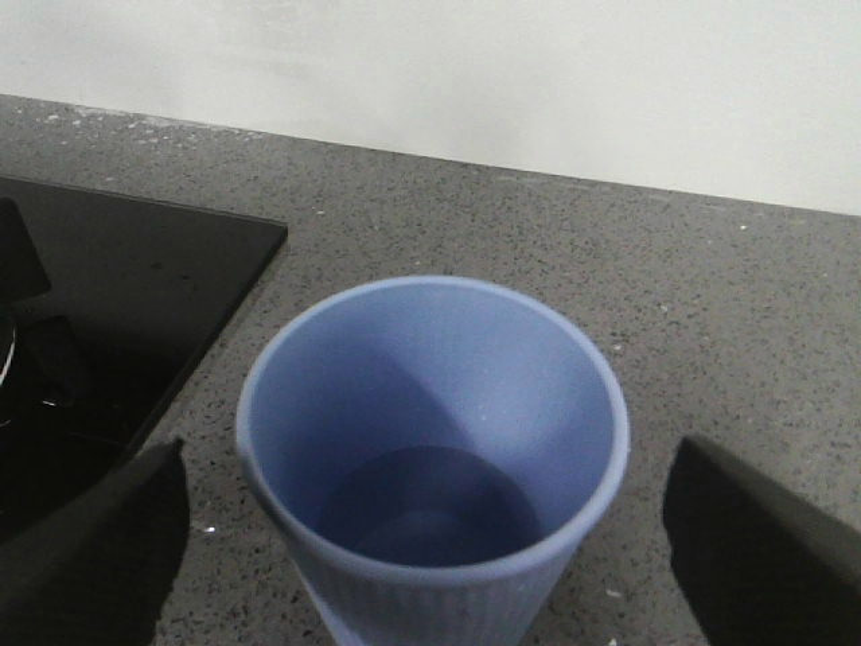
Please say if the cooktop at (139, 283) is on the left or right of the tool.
Left
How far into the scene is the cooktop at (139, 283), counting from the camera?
Around 32.4 centimetres
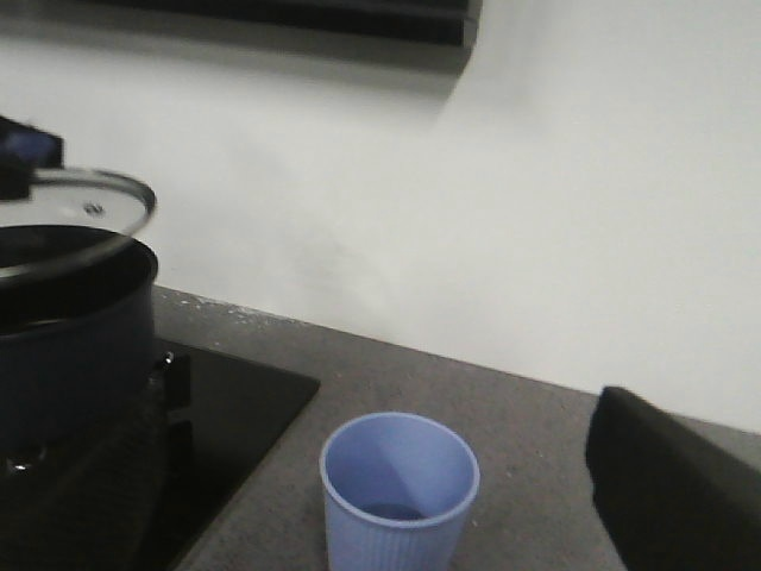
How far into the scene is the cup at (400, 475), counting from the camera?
Around 35.6 centimetres
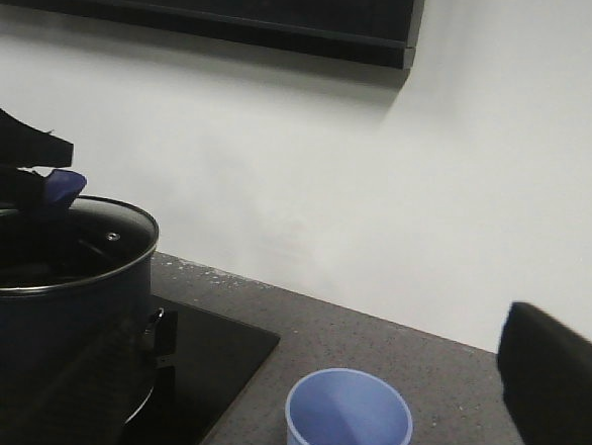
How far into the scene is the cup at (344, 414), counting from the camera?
Around 37.1 centimetres
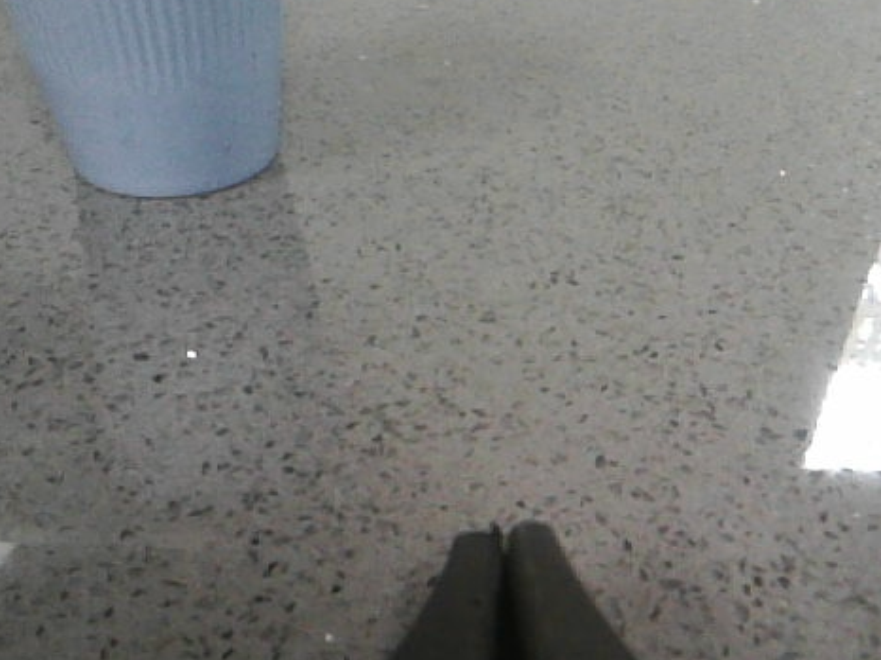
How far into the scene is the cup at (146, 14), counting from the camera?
Around 22.2 centimetres
